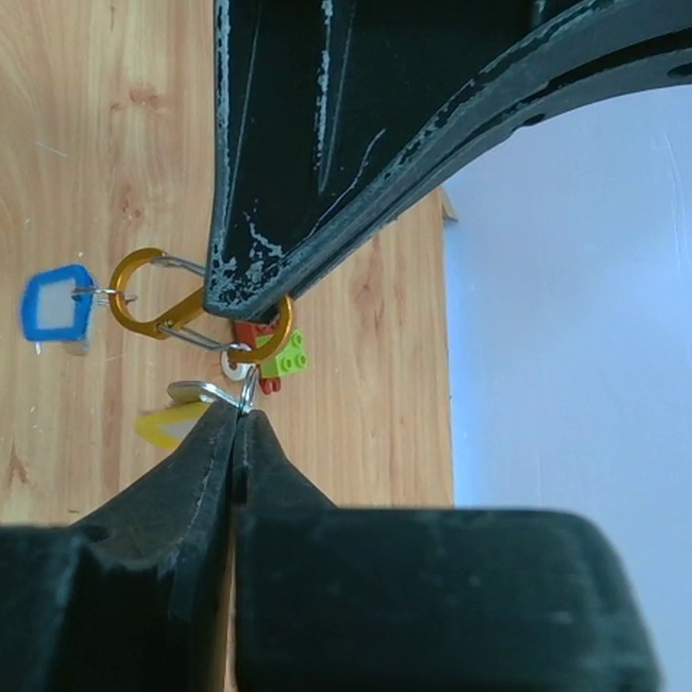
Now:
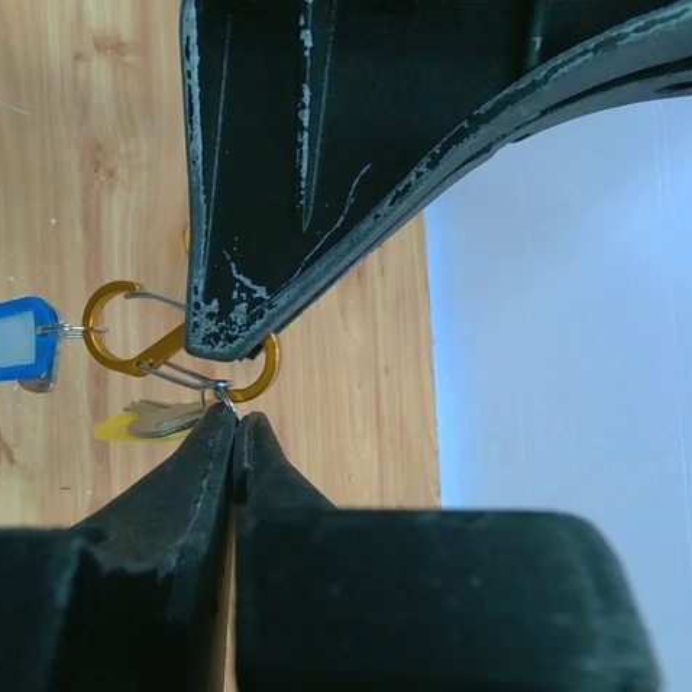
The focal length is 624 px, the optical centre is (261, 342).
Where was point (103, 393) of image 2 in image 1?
[117, 419]
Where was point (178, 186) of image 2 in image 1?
[202, 229]
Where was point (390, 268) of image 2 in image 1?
[408, 320]
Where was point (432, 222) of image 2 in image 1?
[452, 274]
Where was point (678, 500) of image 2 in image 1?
out of view
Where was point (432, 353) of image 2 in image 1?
[449, 408]
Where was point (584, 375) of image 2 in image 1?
[603, 434]
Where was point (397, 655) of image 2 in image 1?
on the gripper
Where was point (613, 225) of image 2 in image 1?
[631, 284]
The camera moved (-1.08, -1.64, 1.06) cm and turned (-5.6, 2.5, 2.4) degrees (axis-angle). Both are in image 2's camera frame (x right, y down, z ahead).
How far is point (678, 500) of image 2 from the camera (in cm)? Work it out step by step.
In image 1: out of view, so can't triangulate
Depth ≈ 57.1 cm
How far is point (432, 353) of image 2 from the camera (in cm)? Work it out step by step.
In image 1: (449, 408)
Lens distortion: small
With the camera's turn undone = (449, 408) rotated by (5.6, -2.5, -2.4) degrees = (420, 339)
Parallax in y = 339 − 353 = -14 px
Pixels from centre = 339 − 342 = -3 px
Depth = (focal length × move down − pixels from centre × move ahead) / parallax = (624 × (-1.64) − (-3) × 1.06) / (-14) = (-1023.36 − (-3.18)) / (-14) = -1020.18 / (-14) = 72.9 cm
